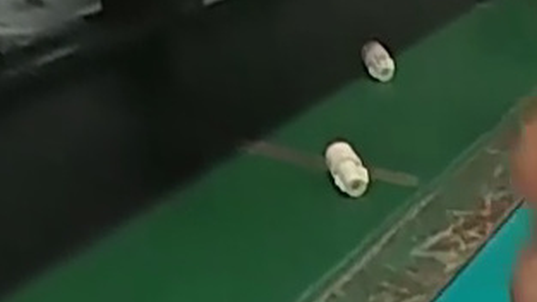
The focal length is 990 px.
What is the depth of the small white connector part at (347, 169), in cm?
64.2
